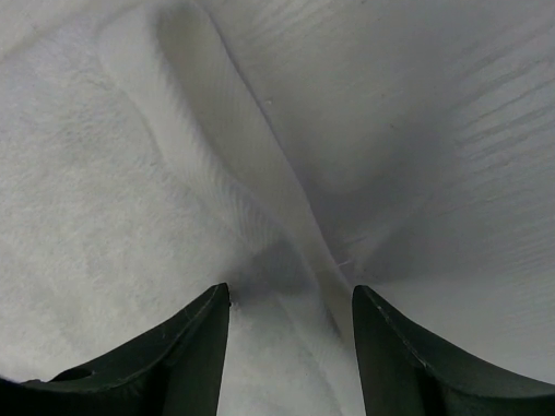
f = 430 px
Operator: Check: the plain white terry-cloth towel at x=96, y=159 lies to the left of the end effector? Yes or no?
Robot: yes
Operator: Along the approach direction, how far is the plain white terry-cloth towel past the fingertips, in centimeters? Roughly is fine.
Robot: 4
